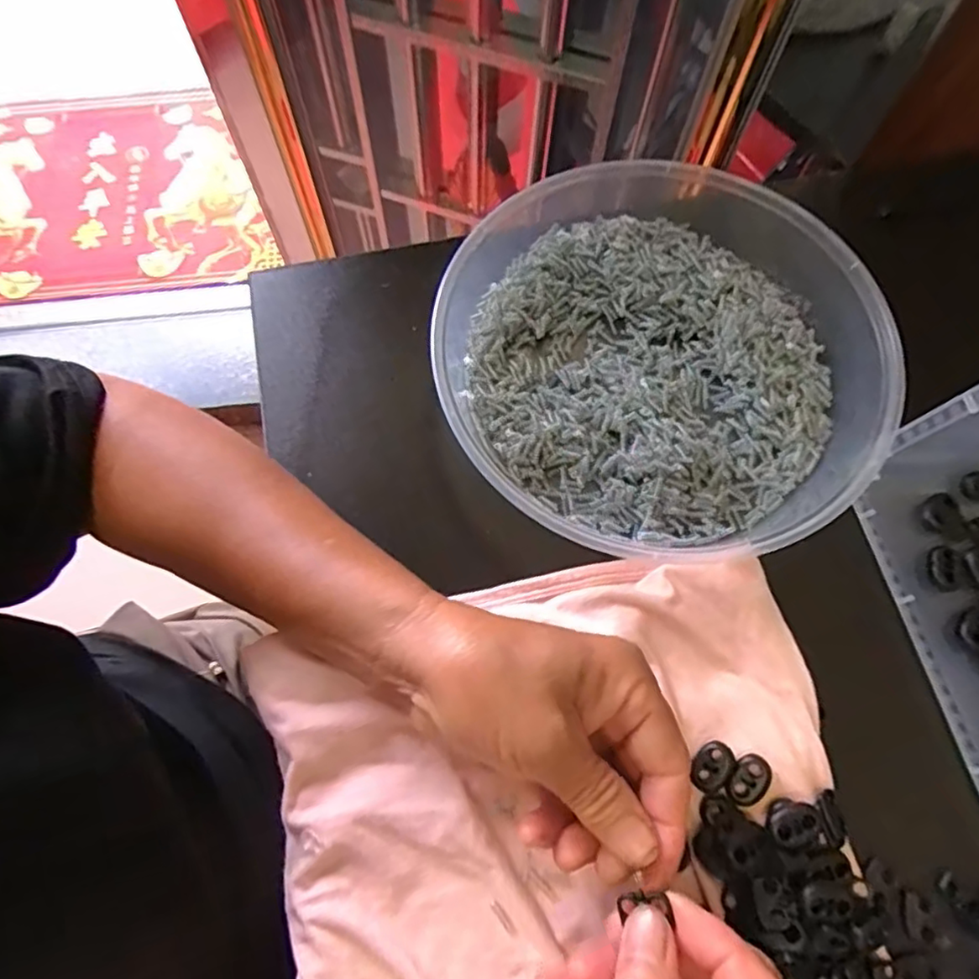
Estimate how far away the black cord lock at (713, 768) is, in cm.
26.3
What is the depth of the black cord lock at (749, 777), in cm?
26.0
